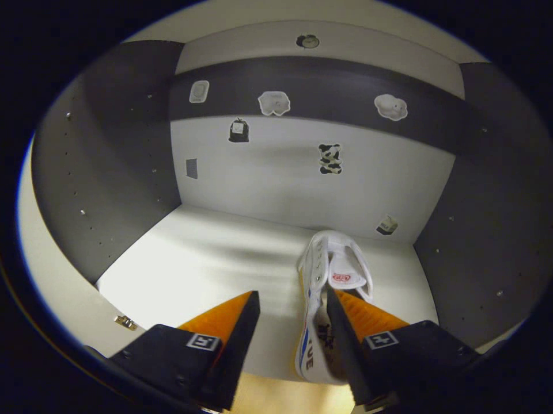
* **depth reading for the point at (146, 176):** 26.1 cm
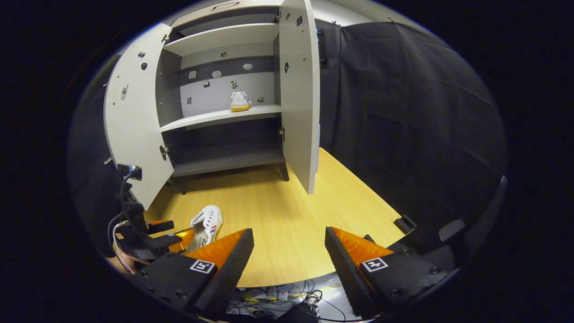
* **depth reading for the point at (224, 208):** 47.4 cm
